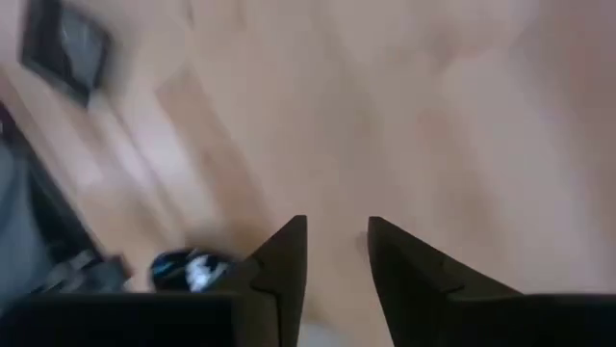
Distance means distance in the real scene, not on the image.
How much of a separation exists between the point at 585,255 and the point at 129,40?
31.9cm

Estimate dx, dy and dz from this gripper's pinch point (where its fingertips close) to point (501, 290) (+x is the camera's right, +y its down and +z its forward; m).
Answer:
(0.027, 0.003, -0.050)

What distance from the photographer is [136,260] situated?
11.14 inches

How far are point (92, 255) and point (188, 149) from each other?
0.165 meters

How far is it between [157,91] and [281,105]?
94 mm

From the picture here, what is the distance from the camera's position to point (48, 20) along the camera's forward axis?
0.213 m

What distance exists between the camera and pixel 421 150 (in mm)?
185

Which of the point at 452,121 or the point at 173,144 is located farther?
the point at 173,144

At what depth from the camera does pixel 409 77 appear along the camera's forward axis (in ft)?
0.573

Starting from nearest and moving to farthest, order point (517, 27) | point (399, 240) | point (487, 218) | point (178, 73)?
1. point (399, 240)
2. point (517, 27)
3. point (487, 218)
4. point (178, 73)

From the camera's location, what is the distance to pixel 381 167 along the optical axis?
19.5 cm

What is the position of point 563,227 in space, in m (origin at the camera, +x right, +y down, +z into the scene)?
(0.147, 0.029, 0.177)

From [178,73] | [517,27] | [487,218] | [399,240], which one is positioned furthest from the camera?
[178,73]

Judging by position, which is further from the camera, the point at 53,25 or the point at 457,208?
the point at 53,25

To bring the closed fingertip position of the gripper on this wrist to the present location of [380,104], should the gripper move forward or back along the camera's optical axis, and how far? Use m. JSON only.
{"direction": "forward", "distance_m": 0.074}

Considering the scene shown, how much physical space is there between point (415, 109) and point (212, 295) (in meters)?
0.169

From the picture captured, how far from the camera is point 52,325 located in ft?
0.118

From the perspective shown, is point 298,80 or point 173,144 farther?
point 173,144

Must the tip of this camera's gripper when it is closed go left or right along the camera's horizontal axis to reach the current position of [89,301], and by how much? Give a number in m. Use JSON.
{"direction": "left", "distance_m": 0.035}

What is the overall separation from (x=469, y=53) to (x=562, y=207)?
10.2 centimetres

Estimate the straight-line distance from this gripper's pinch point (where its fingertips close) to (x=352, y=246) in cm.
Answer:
11.5

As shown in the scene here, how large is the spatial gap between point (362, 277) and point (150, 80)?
206 mm

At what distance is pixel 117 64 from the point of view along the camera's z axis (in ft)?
0.730

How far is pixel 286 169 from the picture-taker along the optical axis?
8.39 inches

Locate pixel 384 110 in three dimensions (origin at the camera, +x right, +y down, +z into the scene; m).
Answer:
(0.045, -0.039, 0.184)

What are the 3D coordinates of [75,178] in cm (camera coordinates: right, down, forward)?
(-20.4, 0.1, 27.1)

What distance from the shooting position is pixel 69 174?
271 mm
